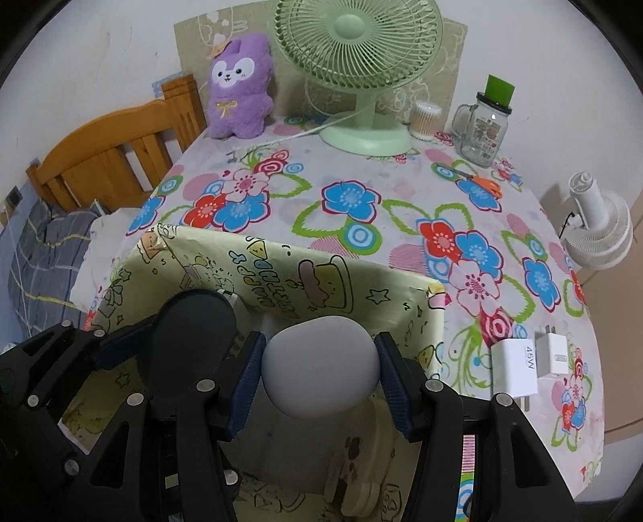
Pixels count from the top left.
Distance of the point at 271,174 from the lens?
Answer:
32.9 cm.
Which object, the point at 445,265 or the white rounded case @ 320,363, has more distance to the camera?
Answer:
The point at 445,265.
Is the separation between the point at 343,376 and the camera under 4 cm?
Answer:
No.
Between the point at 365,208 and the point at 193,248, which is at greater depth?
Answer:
The point at 365,208.
